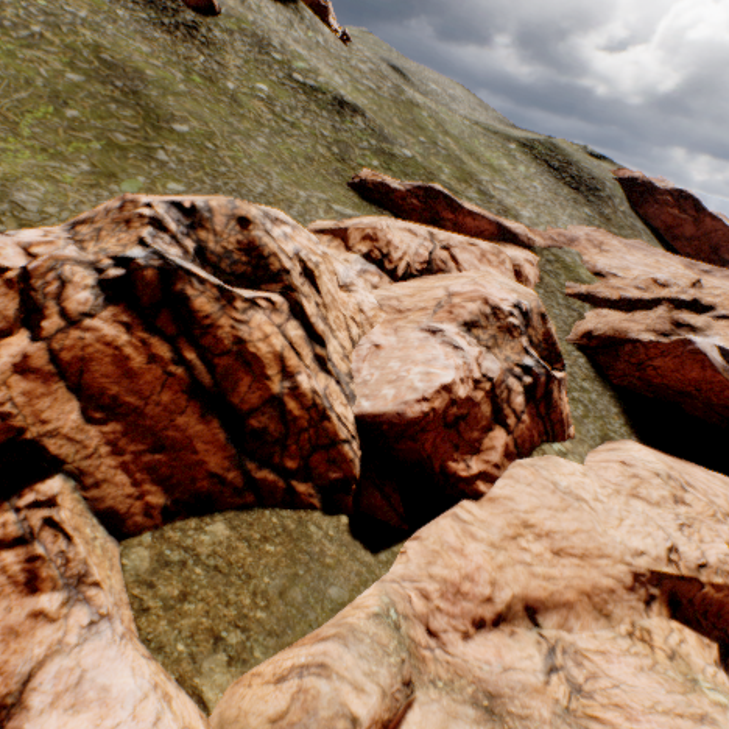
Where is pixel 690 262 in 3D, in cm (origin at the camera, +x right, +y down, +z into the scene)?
(3997, -1247, 5837)

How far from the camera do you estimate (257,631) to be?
50.3 ft

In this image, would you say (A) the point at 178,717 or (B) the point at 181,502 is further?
(B) the point at 181,502

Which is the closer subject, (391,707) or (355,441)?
(391,707)

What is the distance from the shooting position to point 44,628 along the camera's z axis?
12.7m

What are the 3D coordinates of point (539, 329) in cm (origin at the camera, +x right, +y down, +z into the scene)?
(1000, -199, 2761)

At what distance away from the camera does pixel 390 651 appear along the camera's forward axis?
576 inches

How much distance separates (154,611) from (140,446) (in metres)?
4.92

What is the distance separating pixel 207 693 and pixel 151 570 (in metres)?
3.88

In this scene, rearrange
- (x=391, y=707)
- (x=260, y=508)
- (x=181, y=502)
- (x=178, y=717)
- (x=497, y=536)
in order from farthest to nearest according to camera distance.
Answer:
1. (x=497, y=536)
2. (x=260, y=508)
3. (x=181, y=502)
4. (x=391, y=707)
5. (x=178, y=717)

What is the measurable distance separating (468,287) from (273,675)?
20.5 m

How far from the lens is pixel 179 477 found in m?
16.9

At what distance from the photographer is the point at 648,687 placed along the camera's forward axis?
52.5 ft

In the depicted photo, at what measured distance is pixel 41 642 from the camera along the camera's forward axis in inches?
492

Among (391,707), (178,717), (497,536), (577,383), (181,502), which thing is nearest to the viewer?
(178,717)

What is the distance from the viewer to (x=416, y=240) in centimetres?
3358

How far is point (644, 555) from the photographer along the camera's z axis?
66.7 feet

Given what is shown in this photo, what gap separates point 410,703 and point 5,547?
1214cm

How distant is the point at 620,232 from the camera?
202 ft

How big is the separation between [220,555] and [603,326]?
1265 inches

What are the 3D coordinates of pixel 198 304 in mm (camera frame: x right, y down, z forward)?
(-5584, -2048, 17412)

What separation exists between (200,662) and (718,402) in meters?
35.4

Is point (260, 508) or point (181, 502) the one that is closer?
point (181, 502)
